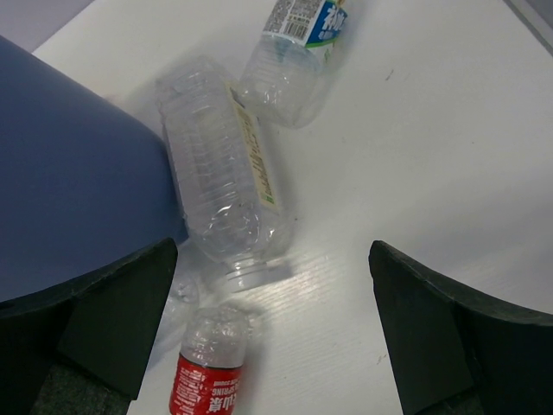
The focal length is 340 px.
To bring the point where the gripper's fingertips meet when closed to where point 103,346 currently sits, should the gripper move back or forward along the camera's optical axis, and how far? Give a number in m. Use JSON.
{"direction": "back", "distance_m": 0.057}

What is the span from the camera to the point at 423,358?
0.297ft

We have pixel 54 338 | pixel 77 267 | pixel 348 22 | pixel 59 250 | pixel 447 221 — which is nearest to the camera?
pixel 54 338

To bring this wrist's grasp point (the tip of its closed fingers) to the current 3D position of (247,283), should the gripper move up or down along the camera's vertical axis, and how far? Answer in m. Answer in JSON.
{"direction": "down", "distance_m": 0.051}

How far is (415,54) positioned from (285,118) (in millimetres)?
147

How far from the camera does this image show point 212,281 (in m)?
0.37

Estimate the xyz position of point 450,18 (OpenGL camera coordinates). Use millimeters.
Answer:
(166, 186, -335)

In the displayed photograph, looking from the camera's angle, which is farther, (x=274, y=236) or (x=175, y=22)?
(x=175, y=22)

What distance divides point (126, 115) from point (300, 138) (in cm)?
17.9

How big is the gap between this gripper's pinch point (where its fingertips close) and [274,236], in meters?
0.20

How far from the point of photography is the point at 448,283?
0.313 feet

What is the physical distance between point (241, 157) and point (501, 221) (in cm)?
23.9

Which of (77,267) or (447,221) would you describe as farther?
(447,221)

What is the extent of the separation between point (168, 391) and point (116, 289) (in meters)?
0.34

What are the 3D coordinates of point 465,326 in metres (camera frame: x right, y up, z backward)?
(0.037, -0.025, -0.069)

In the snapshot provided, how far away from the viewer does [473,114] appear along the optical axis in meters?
0.32

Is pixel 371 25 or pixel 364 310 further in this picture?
pixel 371 25

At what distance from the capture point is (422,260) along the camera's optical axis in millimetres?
312

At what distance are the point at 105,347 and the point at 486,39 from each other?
1.276 ft

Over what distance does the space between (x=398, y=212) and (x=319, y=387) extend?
7.29 inches

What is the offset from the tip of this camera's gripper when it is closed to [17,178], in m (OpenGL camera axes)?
(-0.147, 0.034, -0.043)

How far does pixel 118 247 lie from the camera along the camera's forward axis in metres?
0.29

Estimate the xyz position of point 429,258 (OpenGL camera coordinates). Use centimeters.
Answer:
(13.3, -5.0, -31.1)

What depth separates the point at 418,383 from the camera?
0.09 m

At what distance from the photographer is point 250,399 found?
1.126ft

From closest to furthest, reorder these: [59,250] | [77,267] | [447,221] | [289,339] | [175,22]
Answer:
1. [59,250]
2. [77,267]
3. [447,221]
4. [289,339]
5. [175,22]

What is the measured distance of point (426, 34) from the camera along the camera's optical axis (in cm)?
34.0
